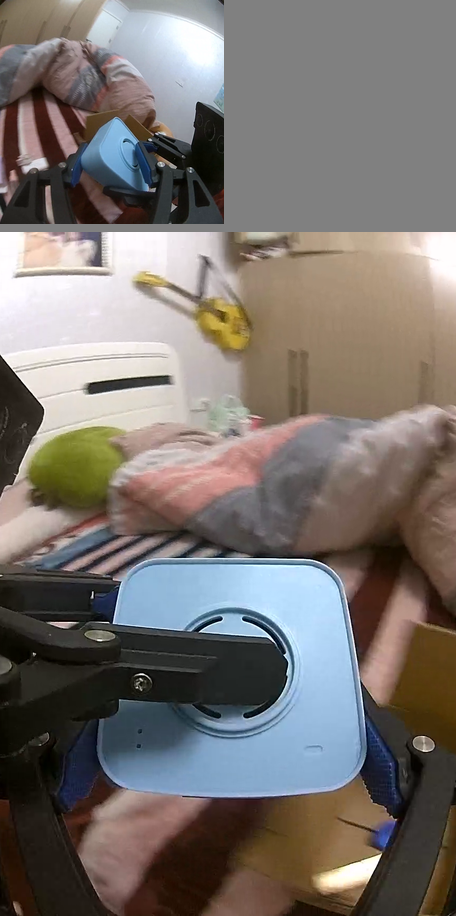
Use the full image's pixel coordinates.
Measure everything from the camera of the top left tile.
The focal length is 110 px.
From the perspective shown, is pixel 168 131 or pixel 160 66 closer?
pixel 168 131

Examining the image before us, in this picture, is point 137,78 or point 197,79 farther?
point 197,79

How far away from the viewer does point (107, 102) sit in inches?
19.93

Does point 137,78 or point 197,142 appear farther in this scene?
point 137,78

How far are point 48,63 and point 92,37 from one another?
2.51 m

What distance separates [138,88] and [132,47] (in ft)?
7.67

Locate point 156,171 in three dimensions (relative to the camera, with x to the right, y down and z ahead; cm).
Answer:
(3.8, 4.9, 7.4)

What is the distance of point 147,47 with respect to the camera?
1.93m

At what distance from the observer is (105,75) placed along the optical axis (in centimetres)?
51.2

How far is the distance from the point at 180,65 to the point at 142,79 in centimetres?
168.0

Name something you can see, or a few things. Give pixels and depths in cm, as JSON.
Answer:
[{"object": "cardboard box", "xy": [98, 124], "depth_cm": 27.9}, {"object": "light blue square plastic box", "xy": [112, 151], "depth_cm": 9.1}, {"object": "red-and-pink striped bedsheet", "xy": [31, 124], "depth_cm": 33.4}]

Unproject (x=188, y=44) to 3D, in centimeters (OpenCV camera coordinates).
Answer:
(144.2, -129.4, 129.3)

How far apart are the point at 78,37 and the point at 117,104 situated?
6.441 feet

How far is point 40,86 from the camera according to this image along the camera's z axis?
1.741ft

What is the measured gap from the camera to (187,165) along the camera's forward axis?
0.10 meters

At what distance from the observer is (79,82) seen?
0.52 m

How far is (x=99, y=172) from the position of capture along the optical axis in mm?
80

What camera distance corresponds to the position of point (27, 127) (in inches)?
12.31
